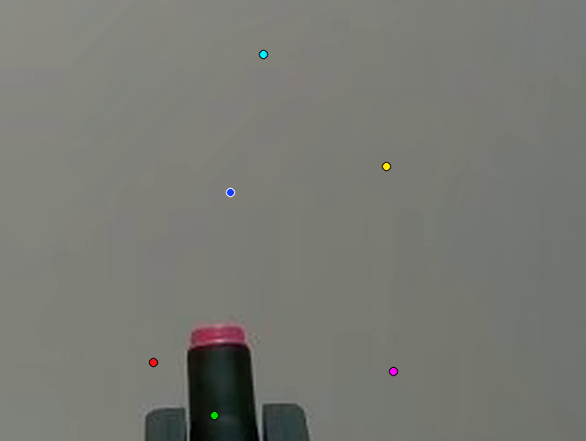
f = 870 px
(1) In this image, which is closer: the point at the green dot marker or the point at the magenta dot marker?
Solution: point at the green dot marker
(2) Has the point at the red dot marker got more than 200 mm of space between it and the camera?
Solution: Yes
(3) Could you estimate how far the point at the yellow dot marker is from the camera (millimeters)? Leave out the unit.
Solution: 341
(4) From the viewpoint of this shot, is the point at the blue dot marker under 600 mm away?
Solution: Yes
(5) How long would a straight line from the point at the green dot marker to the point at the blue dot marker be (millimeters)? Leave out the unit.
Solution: 224
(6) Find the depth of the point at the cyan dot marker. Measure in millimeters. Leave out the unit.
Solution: 353
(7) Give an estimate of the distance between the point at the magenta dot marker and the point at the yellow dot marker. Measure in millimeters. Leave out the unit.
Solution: 82
